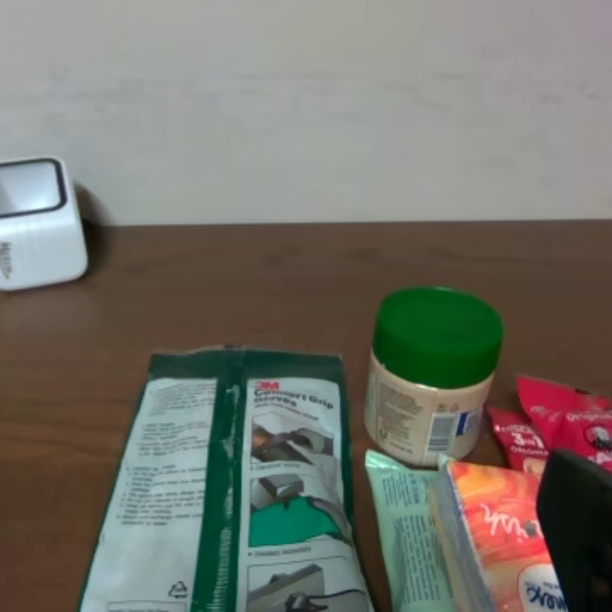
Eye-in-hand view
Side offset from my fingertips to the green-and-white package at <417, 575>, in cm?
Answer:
7.0cm to the right
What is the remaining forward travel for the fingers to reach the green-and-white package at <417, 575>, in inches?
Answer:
Roughly 3.7in
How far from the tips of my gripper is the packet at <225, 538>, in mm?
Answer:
Roughly 183mm
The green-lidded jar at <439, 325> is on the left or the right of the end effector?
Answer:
Right
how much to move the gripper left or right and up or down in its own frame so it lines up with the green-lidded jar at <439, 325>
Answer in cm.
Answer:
9.7cm to the right, 5.9cm down
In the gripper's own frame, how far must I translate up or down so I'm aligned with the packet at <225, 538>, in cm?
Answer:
13.8cm down
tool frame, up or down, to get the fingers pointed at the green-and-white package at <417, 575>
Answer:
Down
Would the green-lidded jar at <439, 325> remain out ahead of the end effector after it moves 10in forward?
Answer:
Nope
